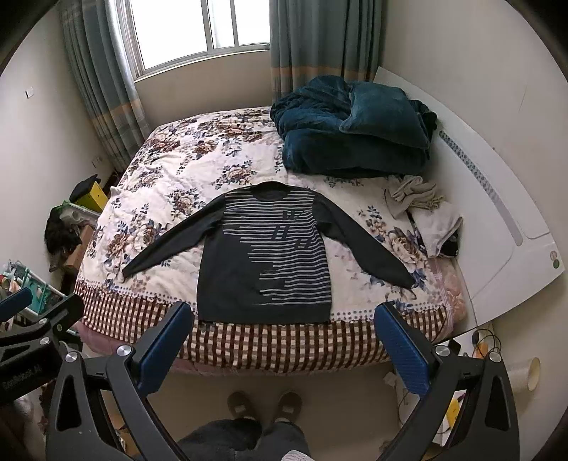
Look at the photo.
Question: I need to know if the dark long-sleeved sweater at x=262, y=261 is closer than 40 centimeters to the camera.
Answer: No.

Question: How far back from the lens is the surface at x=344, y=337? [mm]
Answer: Estimated at 592 millimeters.

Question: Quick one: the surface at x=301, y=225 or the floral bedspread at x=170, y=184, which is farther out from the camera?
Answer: The floral bedspread at x=170, y=184 is the farther one.

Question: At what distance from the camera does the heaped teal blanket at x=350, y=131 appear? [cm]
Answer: Maybe 81.5 centimeters.

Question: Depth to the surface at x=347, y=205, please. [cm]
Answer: 89.6 centimeters or so.

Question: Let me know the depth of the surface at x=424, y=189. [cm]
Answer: Roughly 83.1 centimeters from the viewpoint.

